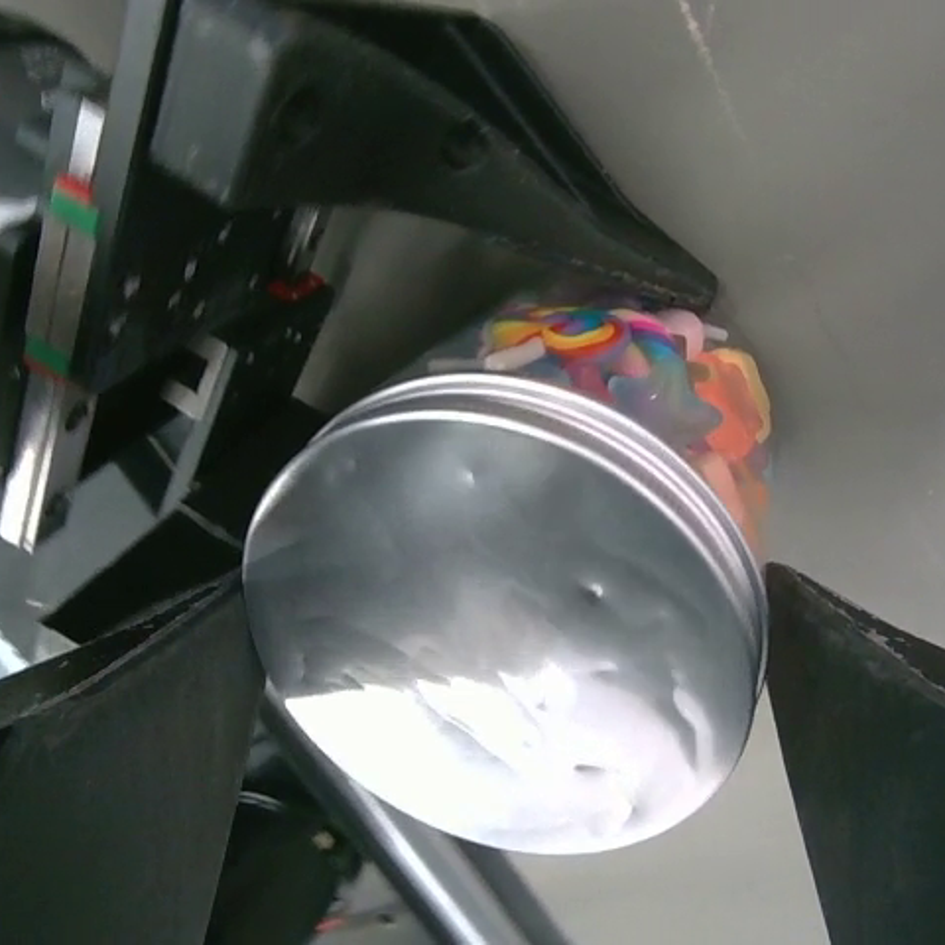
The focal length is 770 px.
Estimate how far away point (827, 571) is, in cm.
20.3
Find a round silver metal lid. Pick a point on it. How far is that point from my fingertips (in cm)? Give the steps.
Where the fingertips would meet: at (518, 584), depth ≈ 14.9 cm
Round silver metal lid: at (504, 599), depth ≈ 10.6 cm
Ahead = object depth - fingertip depth = 10.6 - 14.9 = -4.3 cm
Right of the fingertips ≈ -0.1 cm
Down from the fingertips ≈ -0.4 cm
Distance = √(ahead² + right² + down²) = √((-4.3)² + (-0.1)² + (-0.4)²) = 4.3 cm
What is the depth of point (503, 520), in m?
0.102
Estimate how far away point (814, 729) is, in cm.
12.0
